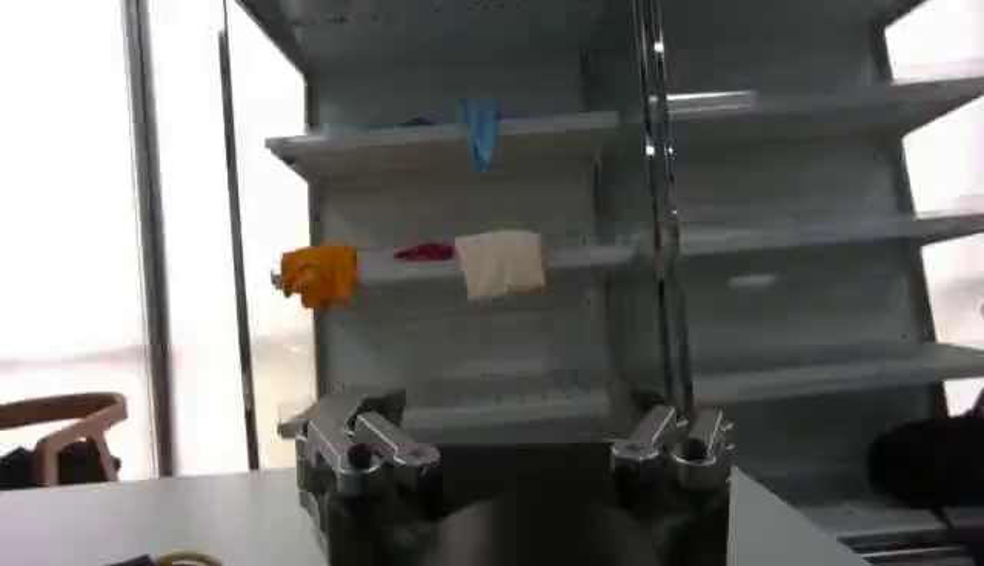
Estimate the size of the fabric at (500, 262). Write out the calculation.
Real span ≈ 19.5 cm
Opposite edges: (462, 269), (542, 256)
Span in the image = √((542 - 462)² + (269 - 256)²) = 81 px
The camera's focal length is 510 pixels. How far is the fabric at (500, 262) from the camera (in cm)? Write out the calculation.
Distance from the camera = focal length × real span / span in the image = 510 × 19.5 / 81 = 122.8 cm
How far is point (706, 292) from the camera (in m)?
1.573
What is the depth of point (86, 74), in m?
1.872
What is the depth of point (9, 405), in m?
1.716
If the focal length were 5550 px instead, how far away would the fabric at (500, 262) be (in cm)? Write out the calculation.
Distance from the camera = focal length × real span / span in the image = 5550 × 19.5 / 81 = 1336.1 cm
